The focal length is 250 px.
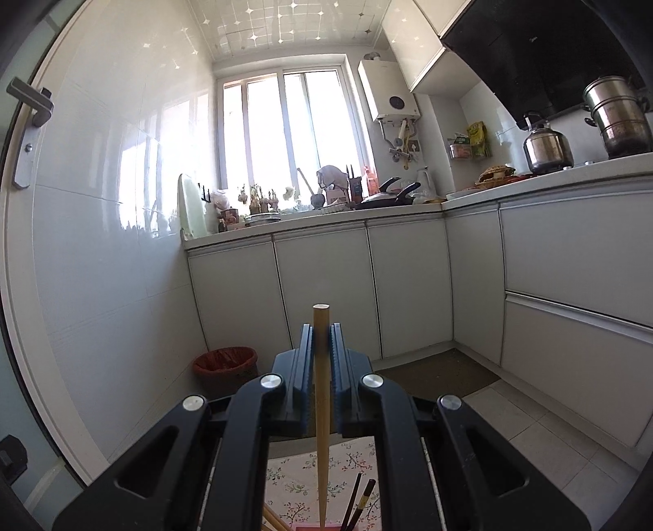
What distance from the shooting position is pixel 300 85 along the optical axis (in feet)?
5.330

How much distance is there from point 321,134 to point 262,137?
0.433m

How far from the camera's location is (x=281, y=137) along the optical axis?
64.66 inches

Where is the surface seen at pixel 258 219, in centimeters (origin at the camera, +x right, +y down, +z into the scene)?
(-38.1, -30.3, 146.5)

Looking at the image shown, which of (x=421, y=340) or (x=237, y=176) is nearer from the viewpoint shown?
(x=421, y=340)

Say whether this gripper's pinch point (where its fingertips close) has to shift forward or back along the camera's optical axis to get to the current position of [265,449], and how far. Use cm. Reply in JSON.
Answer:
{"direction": "back", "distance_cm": 7.6}

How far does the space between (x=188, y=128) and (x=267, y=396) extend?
4.772 feet

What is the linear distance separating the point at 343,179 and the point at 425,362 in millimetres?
1104

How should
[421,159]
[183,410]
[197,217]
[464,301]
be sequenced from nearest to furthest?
[183,410] < [464,301] < [197,217] < [421,159]

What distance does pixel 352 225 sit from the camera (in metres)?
1.049

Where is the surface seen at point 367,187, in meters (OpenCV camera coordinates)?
(0.305, -0.553, 1.616)

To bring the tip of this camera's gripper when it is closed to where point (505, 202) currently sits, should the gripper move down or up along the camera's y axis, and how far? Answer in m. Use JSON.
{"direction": "up", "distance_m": 0.263}

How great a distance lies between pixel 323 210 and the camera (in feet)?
5.012

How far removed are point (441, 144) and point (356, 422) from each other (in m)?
1.687

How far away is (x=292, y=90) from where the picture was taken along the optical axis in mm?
1622

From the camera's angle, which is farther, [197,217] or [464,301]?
[197,217]

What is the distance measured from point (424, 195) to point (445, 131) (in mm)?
474

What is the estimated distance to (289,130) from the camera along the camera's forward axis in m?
1.639

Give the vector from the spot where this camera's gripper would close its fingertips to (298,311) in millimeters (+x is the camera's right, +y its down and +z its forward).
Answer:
(-104, 142, 931)

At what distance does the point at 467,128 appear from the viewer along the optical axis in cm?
127.9

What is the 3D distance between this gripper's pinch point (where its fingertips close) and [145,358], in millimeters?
717

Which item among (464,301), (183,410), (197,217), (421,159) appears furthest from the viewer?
(421,159)

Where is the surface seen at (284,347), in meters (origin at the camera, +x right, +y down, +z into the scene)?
(-0.168, 0.345, 1.072)

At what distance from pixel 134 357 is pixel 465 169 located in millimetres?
1828

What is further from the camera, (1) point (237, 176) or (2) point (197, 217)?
(1) point (237, 176)

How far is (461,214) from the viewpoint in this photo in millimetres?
937

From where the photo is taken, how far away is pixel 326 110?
1654mm
